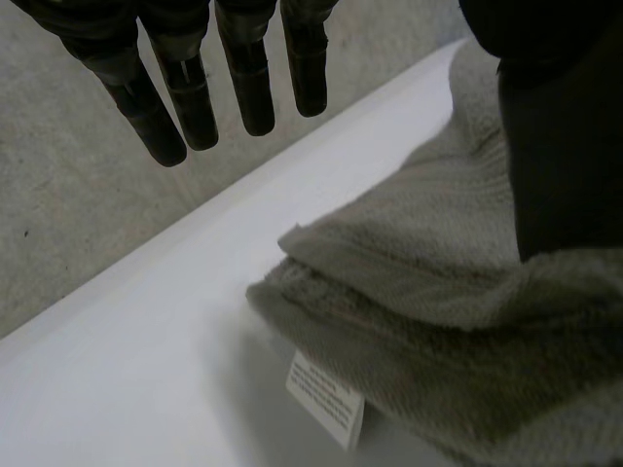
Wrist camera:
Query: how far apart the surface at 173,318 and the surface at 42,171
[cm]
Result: about 39.0 cm
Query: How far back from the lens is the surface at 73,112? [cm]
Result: about 52.4 cm
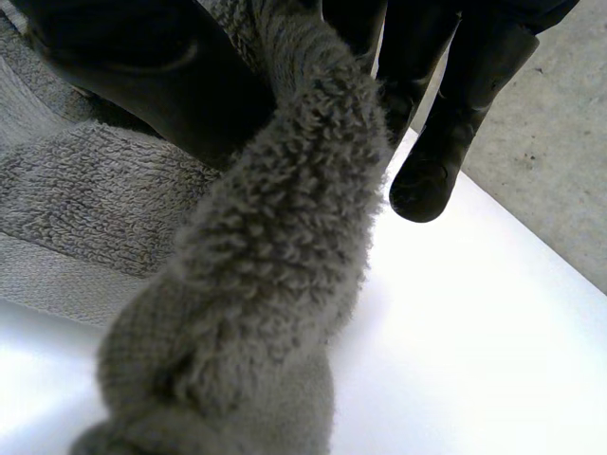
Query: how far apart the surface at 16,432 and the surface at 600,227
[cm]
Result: about 61.9 cm
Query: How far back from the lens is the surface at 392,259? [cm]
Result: about 30.2 cm
